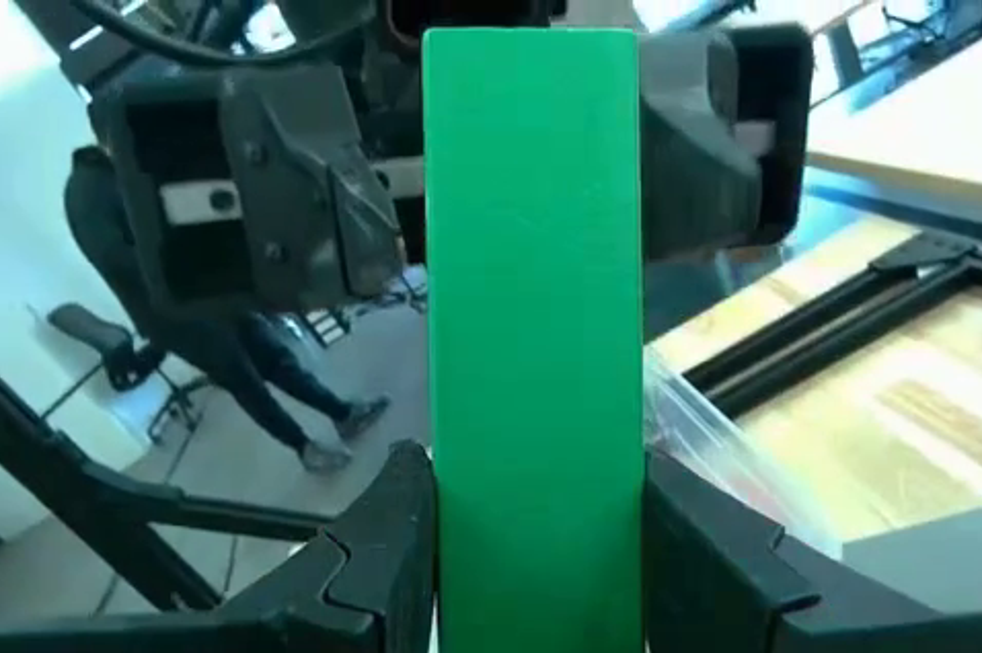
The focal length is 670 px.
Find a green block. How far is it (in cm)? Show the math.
Position in the image: (533, 91)
Edge pixels: (430, 354), (639, 351)
Apparent size = sqrt((639 - 430)^2 + (354 - 351)^2) = 209 px
Real size: about 2.9 cm
Distance from the camera = focal length * real size / apparent size = 670 * 2.9 / 209 = 9.3 cm
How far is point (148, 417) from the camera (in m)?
4.724
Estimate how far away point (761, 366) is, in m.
0.600
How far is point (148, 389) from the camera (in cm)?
472.3
